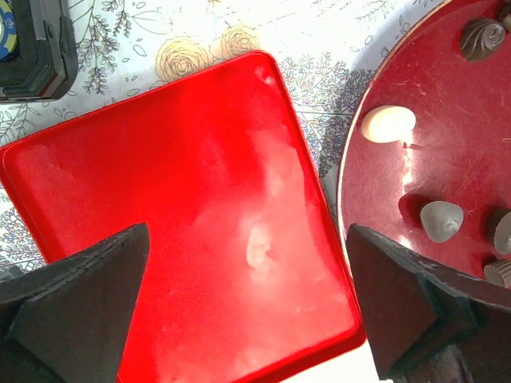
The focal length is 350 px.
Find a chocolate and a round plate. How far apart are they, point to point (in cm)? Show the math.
Chocolate: at (485, 30), depth: about 24.3 cm
Round plate: at (501, 106), depth: about 27.4 cm
Gap in the image plane: about 5.6 cm
Depth gap = 27.4 - 24.3 = 3.1 cm
Total distance = sqrt(gap in the image plane^2 + depth gap^2) = sqrt(5.6^2 + 3.1^2) = 6.4 cm
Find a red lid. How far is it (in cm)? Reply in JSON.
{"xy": [185, 161], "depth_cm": 25.3}
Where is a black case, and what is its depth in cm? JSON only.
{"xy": [35, 77], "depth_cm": 18.3}
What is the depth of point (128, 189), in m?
0.252
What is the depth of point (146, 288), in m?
0.268
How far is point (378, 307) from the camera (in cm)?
11.3
